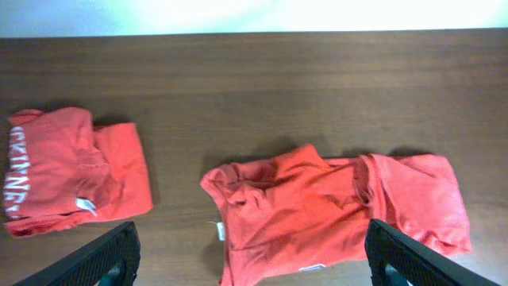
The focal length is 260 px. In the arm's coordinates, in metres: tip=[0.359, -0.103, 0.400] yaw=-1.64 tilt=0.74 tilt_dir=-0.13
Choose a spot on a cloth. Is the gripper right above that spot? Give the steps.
Cloth: pixel (298, 201)
Spot straight below the gripper: (241, 221)
Gap right in the image: about 0.103 m
Gap up in the image: about 0.037 m
Image right, in the arm's axes = (cos(yaw), sin(yaw)) = (cos(-1.64), sin(-1.64)) = (-0.069, -0.998)
Image up, in the arm's axes = (-sin(yaw), cos(yaw)) = (0.998, -0.069)
Move = gap right * image right + gap up * image up = 0.103 * (-0.069, -0.998) + 0.037 * (0.998, -0.069) = (0.030, -0.105) m
Goal = tip + move = (0.359, -0.103) + (0.030, -0.105) = (0.389, -0.208) m
Length of the move = sqrt(0.030^2 + (-0.105)^2) = 0.109 m
Lined up (within 0.02 m)? 0.109 >= 0.02, so no
